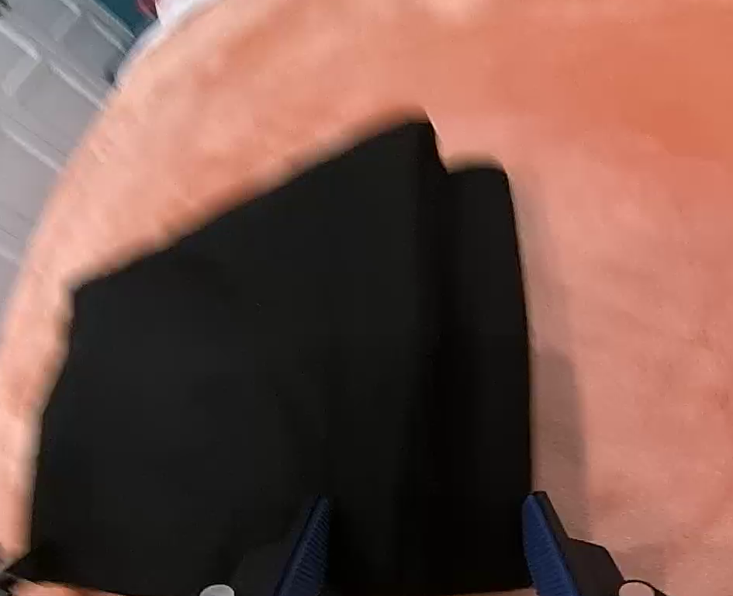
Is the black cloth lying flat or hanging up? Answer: Lying flat
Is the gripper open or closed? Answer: The gripper is open.
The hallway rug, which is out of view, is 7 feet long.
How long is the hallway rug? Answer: 7 feet
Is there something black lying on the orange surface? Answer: Yes, a black piece of fabric is lying on it.
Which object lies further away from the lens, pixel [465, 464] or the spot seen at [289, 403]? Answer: the spot seen at [289, 403]
